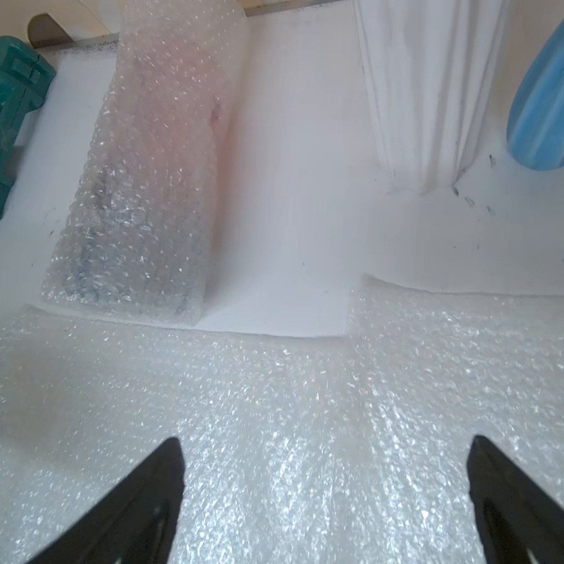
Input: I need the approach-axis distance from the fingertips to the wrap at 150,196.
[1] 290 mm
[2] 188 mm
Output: 2
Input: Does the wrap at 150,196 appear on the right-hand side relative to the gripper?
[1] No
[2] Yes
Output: 1
